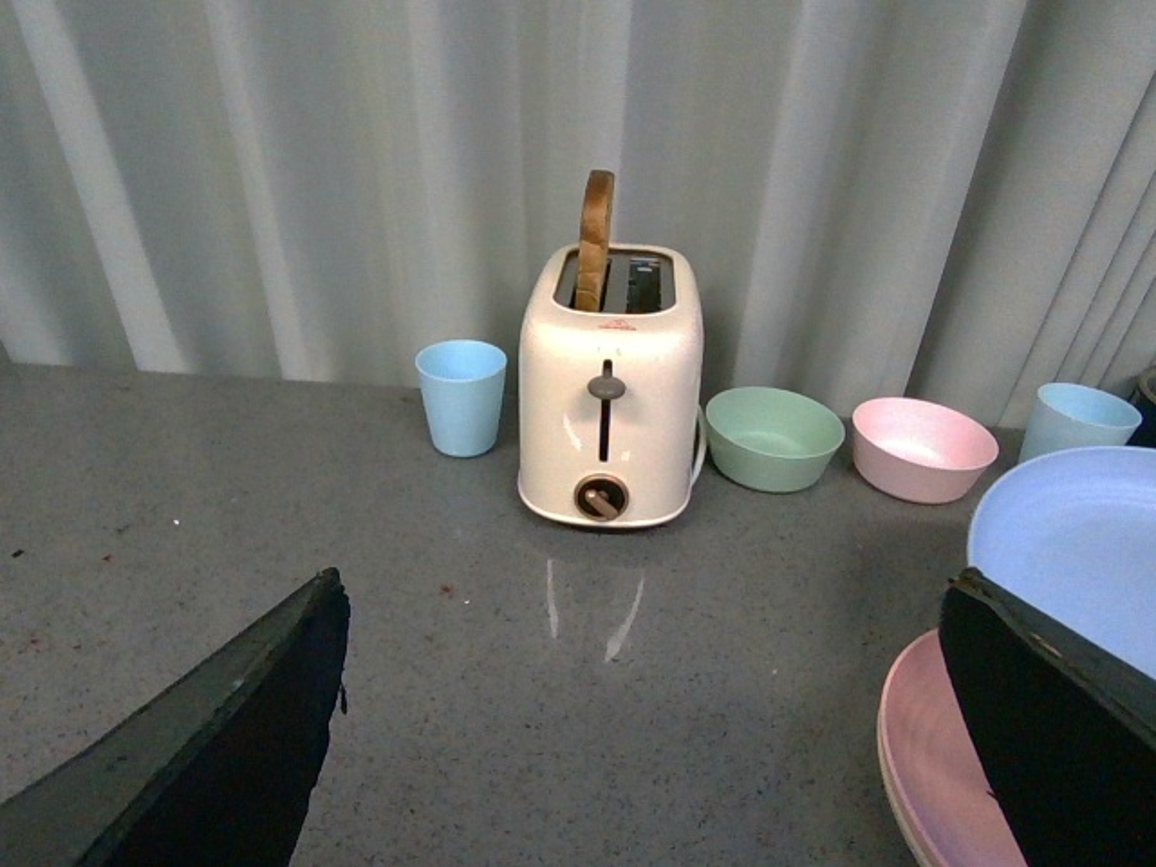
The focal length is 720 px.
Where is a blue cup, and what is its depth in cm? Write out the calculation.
Pixel: (472, 416)
Endpoints: (461, 340), (461, 456)
Size in the image = 456 − 340 = 116 px
Actual size ≈ 10.9 cm
Depth = focal length × actual size / size in the image = 720 × 10.9 / 116 = 67.7 cm
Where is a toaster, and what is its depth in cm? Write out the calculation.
Pixel: (611, 434)
Endpoints: (518, 385), (697, 387)
Size in the image = √((697 − 518)² + (387 − 385)²) = 179 px
Actual size ≈ 12.5 cm
Depth = focal length × actual size / size in the image = 720 × 12.5 / 179 = 50.3 cm
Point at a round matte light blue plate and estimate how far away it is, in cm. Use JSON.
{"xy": [1061, 533], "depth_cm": 40.1}
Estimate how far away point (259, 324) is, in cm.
76.0
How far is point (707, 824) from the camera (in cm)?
36.5
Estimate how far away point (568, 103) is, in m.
0.60
